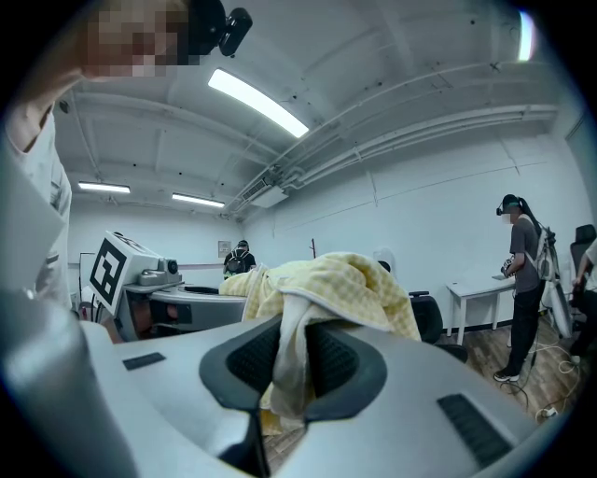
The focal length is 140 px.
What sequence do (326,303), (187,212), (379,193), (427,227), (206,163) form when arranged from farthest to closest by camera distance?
1. (187,212)
2. (206,163)
3. (379,193)
4. (427,227)
5. (326,303)

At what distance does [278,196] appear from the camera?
308.7 centimetres

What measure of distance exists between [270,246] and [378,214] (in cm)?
271.1

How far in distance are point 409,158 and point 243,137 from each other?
8.852ft

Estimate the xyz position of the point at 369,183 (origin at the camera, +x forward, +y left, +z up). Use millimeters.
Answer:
(2110, -1176, 1002)

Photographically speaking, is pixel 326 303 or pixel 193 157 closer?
pixel 326 303

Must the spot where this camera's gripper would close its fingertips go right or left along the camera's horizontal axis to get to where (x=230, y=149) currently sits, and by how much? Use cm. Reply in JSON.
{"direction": "left", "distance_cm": 120.0}

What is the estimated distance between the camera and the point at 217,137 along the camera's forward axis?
6.044 feet

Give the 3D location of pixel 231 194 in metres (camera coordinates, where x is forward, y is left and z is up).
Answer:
(3.420, 1.790, 1.292)

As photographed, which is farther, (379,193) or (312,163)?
(312,163)

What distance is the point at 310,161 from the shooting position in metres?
2.57

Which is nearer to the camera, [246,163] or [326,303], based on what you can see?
[326,303]

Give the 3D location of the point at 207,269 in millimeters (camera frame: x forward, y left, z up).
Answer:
(3700, 2706, -765)

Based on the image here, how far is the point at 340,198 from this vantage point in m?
2.48

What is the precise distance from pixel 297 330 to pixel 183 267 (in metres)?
4.51

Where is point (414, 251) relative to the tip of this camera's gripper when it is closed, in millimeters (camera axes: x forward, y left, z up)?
(1531, -1605, -60)

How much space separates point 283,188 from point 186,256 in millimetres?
3239

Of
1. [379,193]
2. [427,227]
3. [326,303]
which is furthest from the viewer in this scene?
[379,193]

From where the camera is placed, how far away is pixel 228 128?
1.73 meters

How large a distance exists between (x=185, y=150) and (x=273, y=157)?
1761mm

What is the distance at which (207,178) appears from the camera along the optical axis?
2.81m

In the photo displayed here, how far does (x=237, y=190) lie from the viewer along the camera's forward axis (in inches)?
138.43

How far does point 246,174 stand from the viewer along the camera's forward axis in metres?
2.98

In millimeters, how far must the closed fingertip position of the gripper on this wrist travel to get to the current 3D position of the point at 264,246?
3939

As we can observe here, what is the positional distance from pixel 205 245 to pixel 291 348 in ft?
15.19

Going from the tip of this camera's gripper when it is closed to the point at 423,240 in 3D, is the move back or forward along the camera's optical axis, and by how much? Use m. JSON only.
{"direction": "forward", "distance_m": 1.462}

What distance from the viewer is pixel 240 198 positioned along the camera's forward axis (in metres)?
3.50
